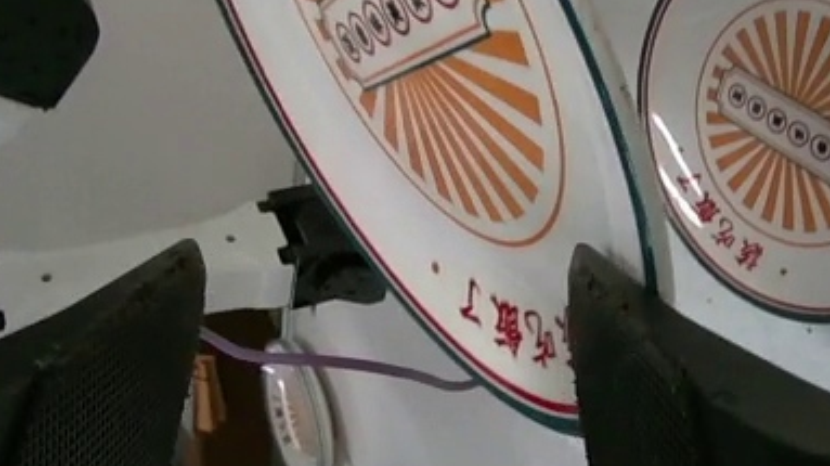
fingertip approach offset of the plate at column 818, row 109 - 16.7 cm
left/right shift for the plate at column 818, row 109 - 17.5 cm to the right
